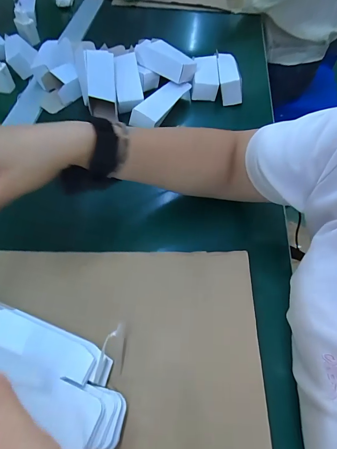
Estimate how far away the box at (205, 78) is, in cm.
53.7
